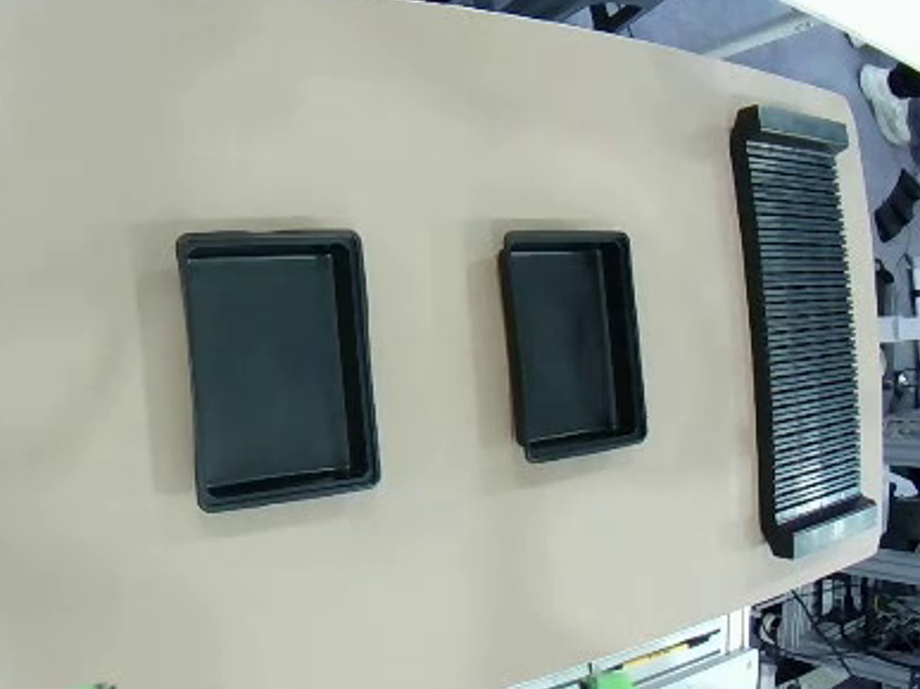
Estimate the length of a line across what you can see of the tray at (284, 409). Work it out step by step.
Physical size ≈ 18.8 cm
Edges: (268, 234), (289, 500)
Size in the image = √((289 - 268)² + (500 - 234)²) = 267 px
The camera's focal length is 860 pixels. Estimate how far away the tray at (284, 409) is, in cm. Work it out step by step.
Depth = focal length × physical size / size in the image = 860 × 18.8 / 267 = 60.6 cm
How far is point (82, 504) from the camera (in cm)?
57.0
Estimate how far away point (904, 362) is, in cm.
253.7
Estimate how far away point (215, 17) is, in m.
0.587
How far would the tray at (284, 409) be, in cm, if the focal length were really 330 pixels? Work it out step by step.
Depth = focal length × physical size / size in the image = 330 × 18.8 / 267 = 23.2 cm
